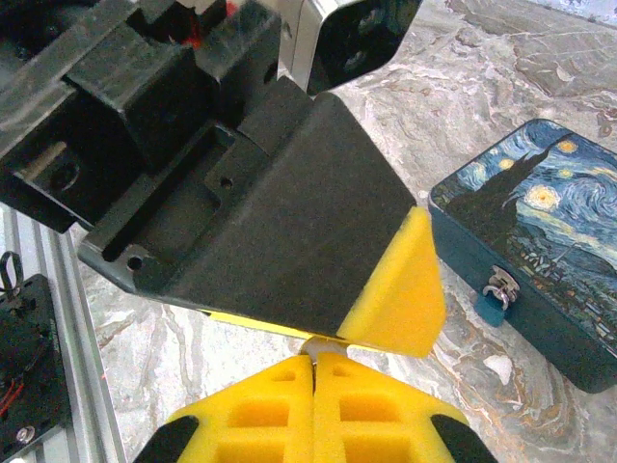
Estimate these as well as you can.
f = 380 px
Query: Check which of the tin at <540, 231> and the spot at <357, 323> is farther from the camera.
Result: Of the tin at <540, 231> and the spot at <357, 323>, the camera is farther from the tin at <540, 231>.
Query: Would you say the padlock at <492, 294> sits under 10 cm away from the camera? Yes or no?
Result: no
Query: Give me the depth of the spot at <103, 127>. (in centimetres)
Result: From the lens, the spot at <103, 127> is about 6.8 cm away.
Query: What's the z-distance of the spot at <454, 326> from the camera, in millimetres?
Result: In camera coordinates, the spot at <454, 326> has a depth of 310 mm.
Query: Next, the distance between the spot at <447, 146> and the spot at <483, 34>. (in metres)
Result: In the real scene, the spot at <447, 146> and the spot at <483, 34> are separated by 0.219 m, point to point.
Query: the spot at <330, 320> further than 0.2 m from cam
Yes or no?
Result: no
